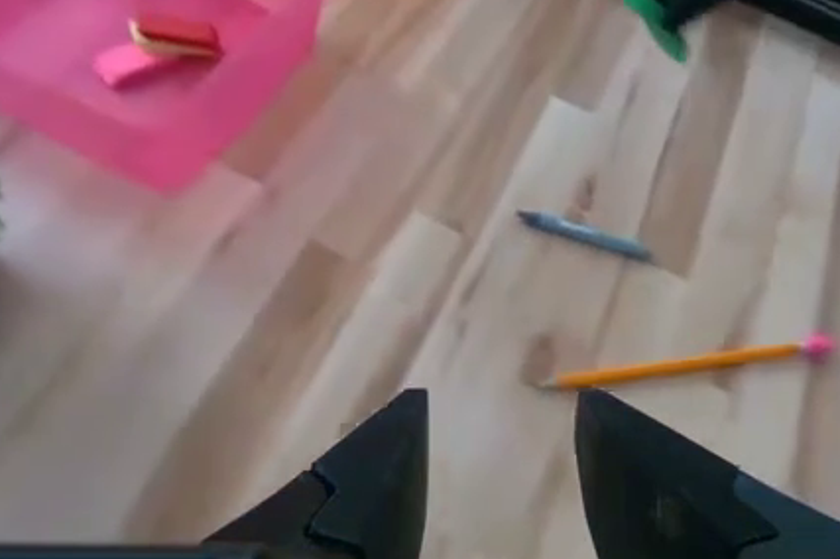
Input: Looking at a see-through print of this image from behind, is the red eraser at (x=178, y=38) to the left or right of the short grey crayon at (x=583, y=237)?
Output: right
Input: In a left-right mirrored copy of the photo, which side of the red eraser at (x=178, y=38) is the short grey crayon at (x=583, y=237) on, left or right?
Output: left
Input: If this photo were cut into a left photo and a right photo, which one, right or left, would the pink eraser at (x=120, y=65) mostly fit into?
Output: left
